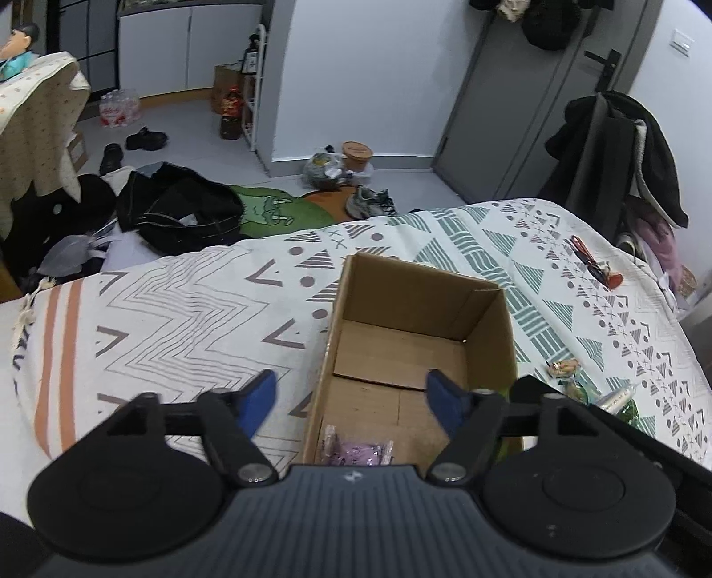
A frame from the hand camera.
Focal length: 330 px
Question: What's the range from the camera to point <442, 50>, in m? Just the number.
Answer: 1.120

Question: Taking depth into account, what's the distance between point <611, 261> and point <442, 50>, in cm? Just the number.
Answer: 116.1

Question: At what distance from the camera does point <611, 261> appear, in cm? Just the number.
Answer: 56.2

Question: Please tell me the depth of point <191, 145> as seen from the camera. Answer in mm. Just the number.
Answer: 1359

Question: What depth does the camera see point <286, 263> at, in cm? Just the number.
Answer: 38.3

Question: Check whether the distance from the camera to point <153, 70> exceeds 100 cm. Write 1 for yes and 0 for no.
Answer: 1

